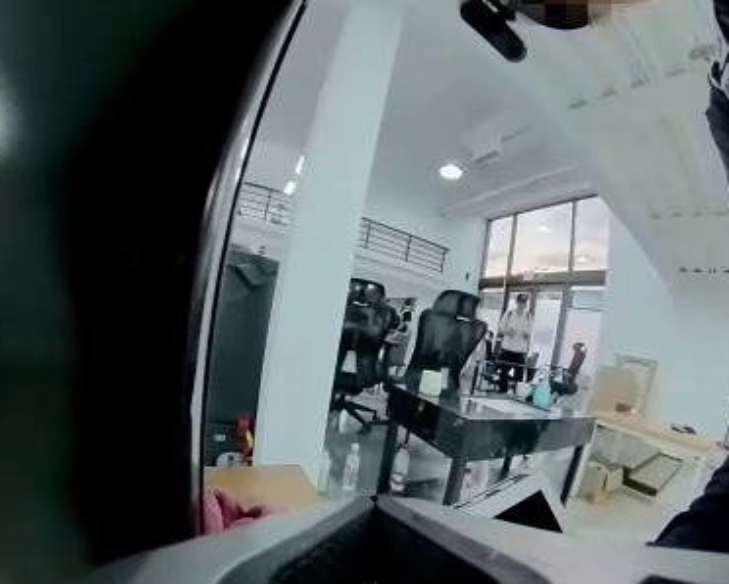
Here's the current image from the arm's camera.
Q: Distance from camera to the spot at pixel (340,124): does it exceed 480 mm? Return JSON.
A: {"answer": true}
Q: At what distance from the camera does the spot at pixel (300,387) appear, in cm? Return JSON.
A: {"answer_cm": 91.9}
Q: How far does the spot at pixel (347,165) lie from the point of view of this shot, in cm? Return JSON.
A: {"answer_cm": 101.3}
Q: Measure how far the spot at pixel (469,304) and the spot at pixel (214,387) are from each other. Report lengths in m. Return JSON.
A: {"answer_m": 1.506}
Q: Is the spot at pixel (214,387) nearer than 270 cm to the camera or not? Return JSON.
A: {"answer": true}
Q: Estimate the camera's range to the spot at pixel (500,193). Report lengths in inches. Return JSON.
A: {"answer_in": 256.0}
